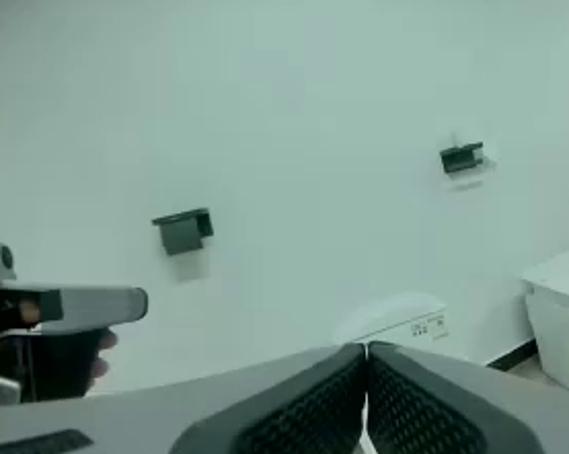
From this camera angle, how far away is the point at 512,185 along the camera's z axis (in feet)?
3.86

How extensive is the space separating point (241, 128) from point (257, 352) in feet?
2.78

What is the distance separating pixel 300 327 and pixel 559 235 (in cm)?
134.7

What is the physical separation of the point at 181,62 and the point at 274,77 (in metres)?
0.38

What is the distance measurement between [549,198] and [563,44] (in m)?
1.01

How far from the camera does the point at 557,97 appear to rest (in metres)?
1.16

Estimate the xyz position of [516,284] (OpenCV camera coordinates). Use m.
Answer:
(1.055, 0.307, 1.189)

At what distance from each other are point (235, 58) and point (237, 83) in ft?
0.36

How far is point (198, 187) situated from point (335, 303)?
2.205ft

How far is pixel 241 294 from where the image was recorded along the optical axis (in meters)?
1.19

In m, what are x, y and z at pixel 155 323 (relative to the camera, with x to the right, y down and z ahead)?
(-0.495, 0.366, 1.193)

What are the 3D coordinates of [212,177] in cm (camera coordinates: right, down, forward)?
(-27.0, -17.8, 117.5)

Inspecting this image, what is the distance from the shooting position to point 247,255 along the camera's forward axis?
46.67 inches

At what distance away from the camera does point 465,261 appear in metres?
1.19

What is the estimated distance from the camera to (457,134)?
113.4 cm

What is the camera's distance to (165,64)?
1161 millimetres

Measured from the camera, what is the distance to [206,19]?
1.16 meters

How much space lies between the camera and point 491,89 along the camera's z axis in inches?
45.65
